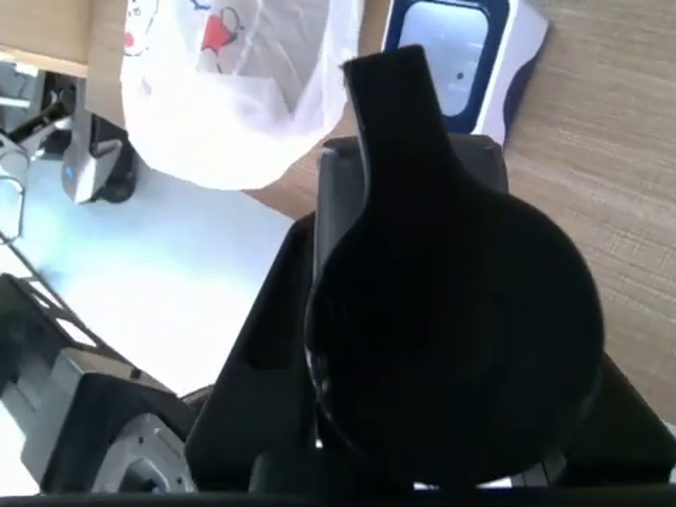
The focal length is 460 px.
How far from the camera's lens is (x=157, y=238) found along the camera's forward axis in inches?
77.71

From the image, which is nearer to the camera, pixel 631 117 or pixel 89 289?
pixel 631 117

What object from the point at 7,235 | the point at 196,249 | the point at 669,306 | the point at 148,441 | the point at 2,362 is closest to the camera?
the point at 669,306

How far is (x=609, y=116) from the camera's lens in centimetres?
29.9

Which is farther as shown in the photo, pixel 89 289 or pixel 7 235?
pixel 7 235

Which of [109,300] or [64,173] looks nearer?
[64,173]

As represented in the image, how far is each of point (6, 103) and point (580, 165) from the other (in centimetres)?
294.7

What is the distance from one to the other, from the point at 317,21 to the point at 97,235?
7.192ft

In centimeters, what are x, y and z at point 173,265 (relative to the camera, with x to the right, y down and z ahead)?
(-67.5, 4.9, 192.1)

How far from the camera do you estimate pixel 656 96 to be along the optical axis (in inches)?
11.10

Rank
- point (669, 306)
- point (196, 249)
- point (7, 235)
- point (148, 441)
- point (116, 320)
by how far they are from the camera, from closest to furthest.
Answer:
1. point (669, 306)
2. point (148, 441)
3. point (196, 249)
4. point (116, 320)
5. point (7, 235)

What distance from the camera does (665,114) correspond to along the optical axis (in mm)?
280

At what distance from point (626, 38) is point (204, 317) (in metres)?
1.740

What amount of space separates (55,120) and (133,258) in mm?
639

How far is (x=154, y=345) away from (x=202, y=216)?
2.249 feet

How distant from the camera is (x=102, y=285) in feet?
7.558

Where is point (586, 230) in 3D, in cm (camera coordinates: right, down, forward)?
(17.5, -1.6, 31.4)

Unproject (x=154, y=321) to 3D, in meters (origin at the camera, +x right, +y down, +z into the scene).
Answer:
(-0.805, 0.300, 2.044)

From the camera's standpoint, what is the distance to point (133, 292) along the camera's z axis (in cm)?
213.6

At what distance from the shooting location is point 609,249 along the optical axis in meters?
0.307

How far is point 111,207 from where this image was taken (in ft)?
7.172

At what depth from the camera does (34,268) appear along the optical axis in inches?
110.06

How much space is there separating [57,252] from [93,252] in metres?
0.421
